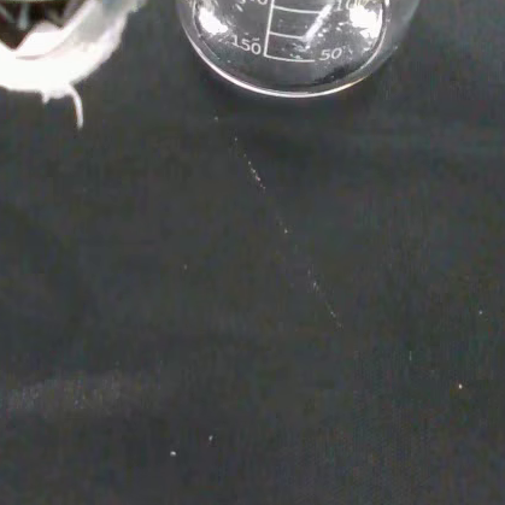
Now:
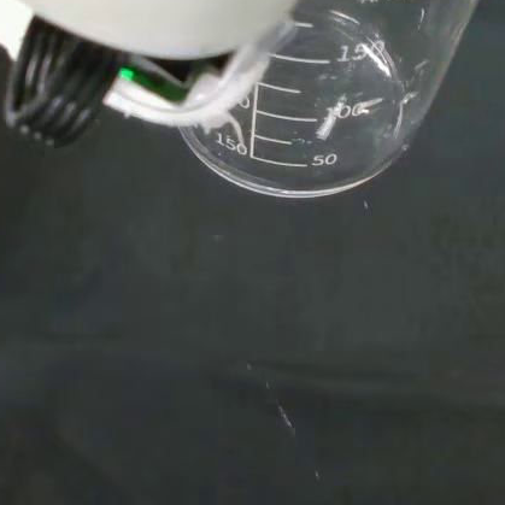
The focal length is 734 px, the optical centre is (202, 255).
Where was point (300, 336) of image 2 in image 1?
[279, 87]
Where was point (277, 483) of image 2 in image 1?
[241, 243]
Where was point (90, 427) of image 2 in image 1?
[31, 181]
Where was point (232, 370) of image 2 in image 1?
[196, 123]
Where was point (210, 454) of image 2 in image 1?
[166, 212]
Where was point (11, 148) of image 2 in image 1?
out of view
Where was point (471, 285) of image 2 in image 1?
[488, 29]
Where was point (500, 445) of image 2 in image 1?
[502, 206]
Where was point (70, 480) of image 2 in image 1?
[7, 235]
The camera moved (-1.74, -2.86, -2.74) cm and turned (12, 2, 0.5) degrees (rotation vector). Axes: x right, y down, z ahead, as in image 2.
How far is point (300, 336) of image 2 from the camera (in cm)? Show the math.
In image 1: (279, 87)
Lens distortion: small
Without the rotation = (279, 87) rotated by (-12, -2, -0.5) degrees = (251, 243)
Disparity in y = 243 − 336 = -93 px
Pixels from centre = 243 − 255 = -12 px
Depth = (focal length × move down − pixels from centre × move ahead) ÷ disparity = (734 × (-2.86) − (-12) × (-2.74)) ÷ (-93) = (-2099.24 − 32.88) ÷ (-93) = -2132.12 ÷ (-93) = 22.9 cm
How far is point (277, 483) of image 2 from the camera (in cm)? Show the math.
In image 1: (241, 243)
Lens distortion: small
Without the rotation = (241, 243) rotated by (-12, -2, -0.5) degrees = (216, 398)
Disparity in y = 398 − 483 = -85 px
Pixels from centre = 398 − 255 = 143 px
Depth = (focal length × move down − pixels from centre × move ahead) ÷ disparity = (734 × (-2.86) − 143 × (-2.74)) ÷ (-85) = (-2099.24 − (-391.82)) ÷ (-85) = -1707.42 ÷ (-85) = 20.1 cm
